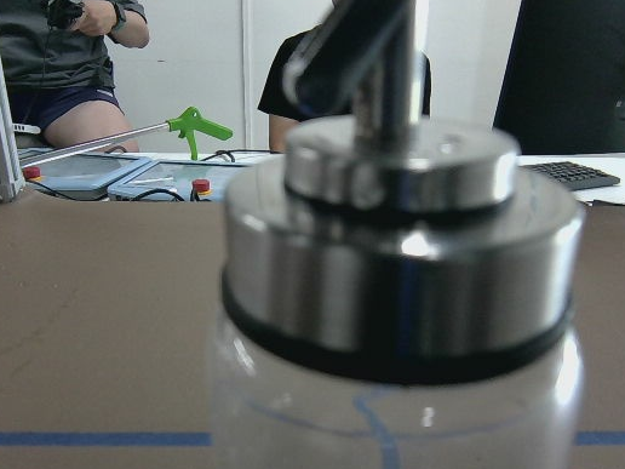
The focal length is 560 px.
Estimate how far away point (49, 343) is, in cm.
37.8
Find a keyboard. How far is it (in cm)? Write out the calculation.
Position in the image: (574, 176)
Opposite edges: (530, 165), (608, 186)
Apparent size = √((608 - 530)² + (186 - 165)²) = 81 px
Actual size ≈ 15.8 cm
Depth = focal length × actual size / apparent size = 560 × 15.8 / 81 = 109.2 cm
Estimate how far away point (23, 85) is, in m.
1.498
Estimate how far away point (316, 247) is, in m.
0.292
